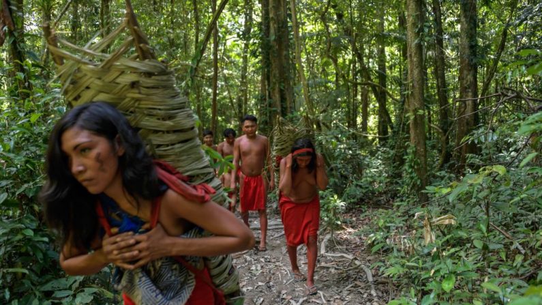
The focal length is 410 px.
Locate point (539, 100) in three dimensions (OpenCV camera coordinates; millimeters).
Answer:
(1872, -361, 2826)

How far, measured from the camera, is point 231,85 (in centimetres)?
1582

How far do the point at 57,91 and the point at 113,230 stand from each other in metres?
1.84

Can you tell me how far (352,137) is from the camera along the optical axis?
11.1 metres

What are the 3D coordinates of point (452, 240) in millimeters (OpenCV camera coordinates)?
(1747, 847, 3906)

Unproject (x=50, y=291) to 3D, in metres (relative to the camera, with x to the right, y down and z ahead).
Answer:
(-1.46, 0.92, 2.69)

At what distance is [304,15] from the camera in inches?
478

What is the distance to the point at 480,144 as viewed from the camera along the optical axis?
6.91 metres

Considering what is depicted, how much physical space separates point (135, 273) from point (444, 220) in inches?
93.9

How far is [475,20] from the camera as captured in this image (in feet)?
27.6

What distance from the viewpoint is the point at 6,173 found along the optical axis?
260 cm

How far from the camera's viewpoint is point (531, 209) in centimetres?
407

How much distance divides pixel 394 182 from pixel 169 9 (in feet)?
26.4

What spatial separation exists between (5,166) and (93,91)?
5.09ft

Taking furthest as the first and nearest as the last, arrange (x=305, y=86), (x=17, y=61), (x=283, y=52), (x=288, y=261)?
(x=283, y=52) > (x=305, y=86) > (x=288, y=261) > (x=17, y=61)

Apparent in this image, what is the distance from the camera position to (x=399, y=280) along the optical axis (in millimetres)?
4184

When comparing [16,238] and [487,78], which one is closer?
[16,238]

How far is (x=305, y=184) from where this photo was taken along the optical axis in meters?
4.54

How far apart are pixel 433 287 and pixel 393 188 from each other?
5.60 m

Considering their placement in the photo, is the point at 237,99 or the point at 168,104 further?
the point at 237,99

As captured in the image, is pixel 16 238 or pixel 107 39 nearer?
pixel 107 39

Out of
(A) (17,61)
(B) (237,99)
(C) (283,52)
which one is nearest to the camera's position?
(A) (17,61)

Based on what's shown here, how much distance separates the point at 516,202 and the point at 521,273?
3.93ft
